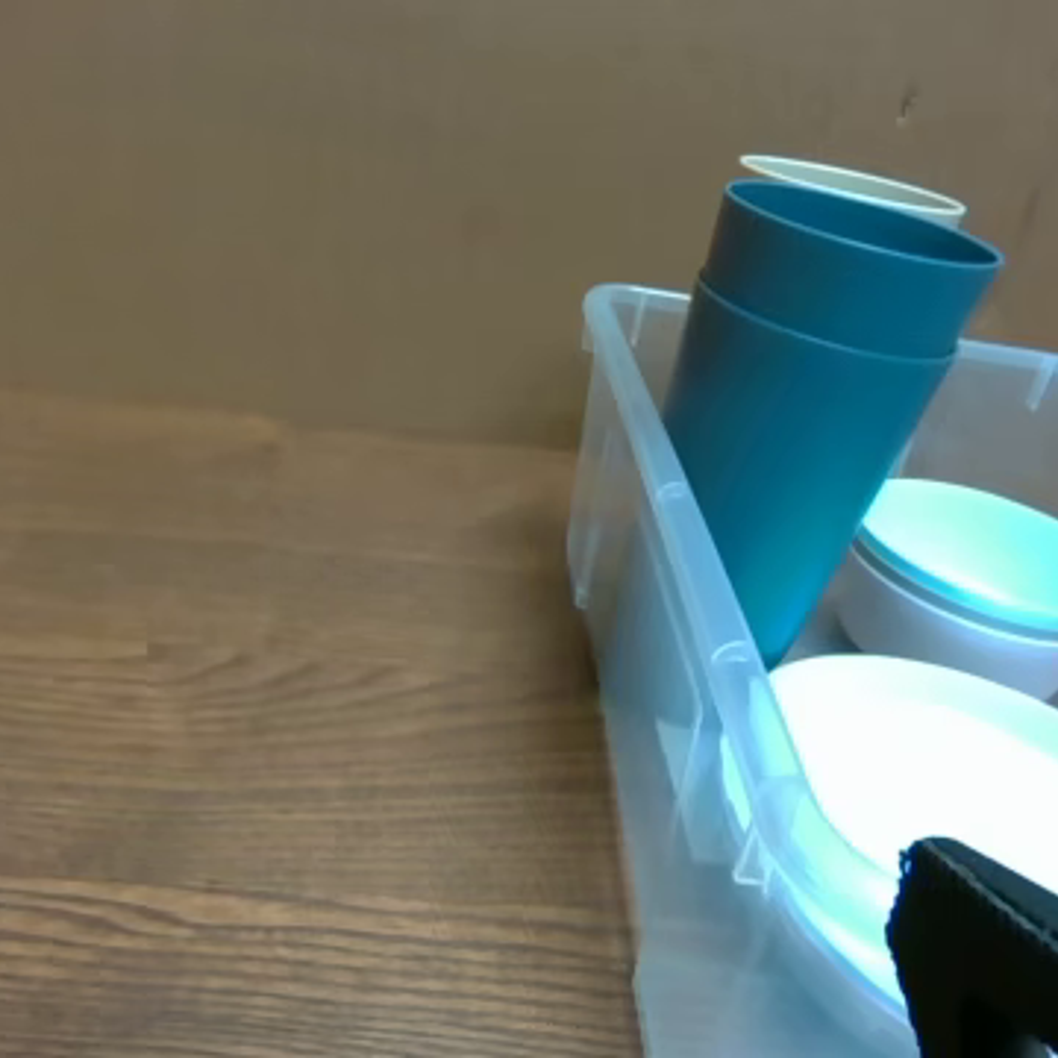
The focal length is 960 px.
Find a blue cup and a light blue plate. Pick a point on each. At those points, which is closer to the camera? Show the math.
Blue cup: at (871, 277), depth ≈ 28.2 cm
Light blue plate: at (1021, 571), depth ≈ 41.5 cm
Compare the depths: 28.2 < 41.5
Closer: blue cup
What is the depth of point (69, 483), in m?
0.50
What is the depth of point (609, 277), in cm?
57.8
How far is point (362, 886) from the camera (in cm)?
30.0
